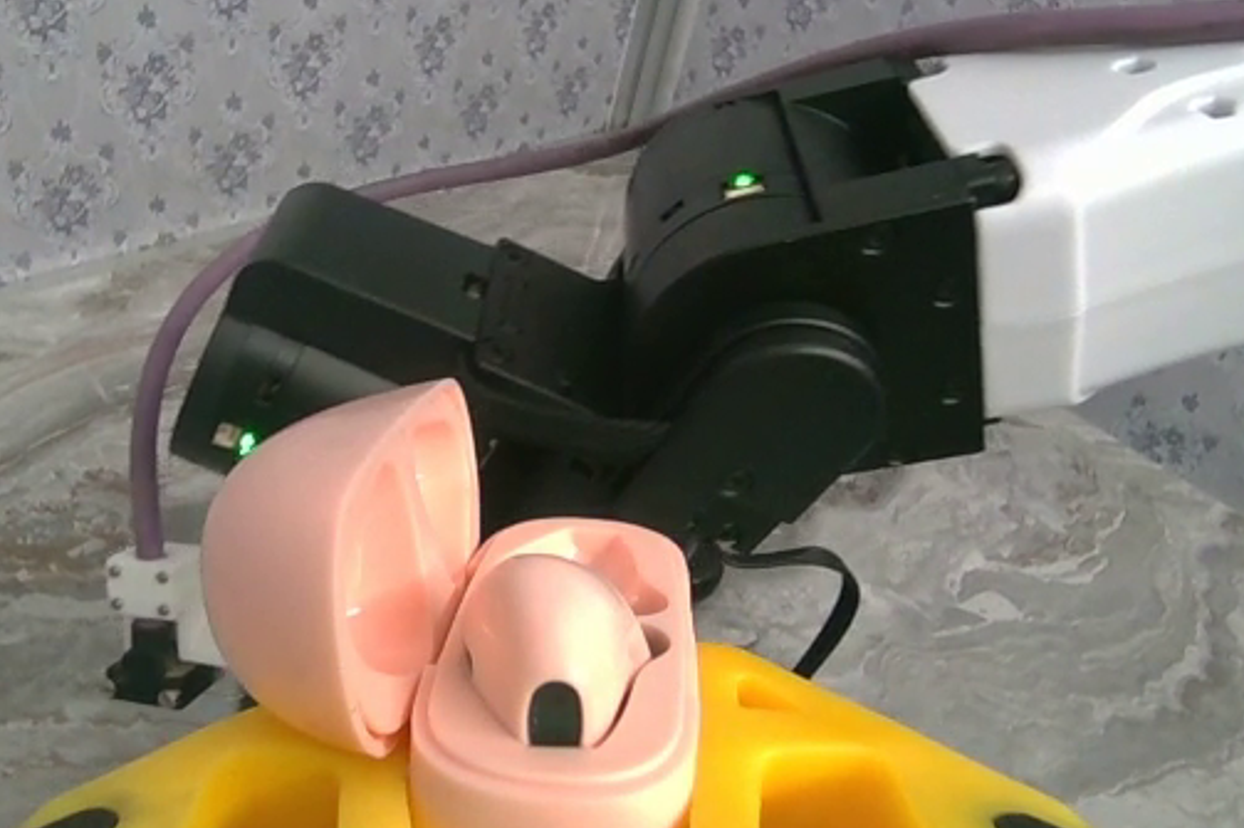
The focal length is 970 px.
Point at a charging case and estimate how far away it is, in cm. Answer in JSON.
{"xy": [552, 755], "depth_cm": 6.2}
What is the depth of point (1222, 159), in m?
0.161
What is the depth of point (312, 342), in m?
0.206
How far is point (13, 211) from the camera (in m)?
0.593
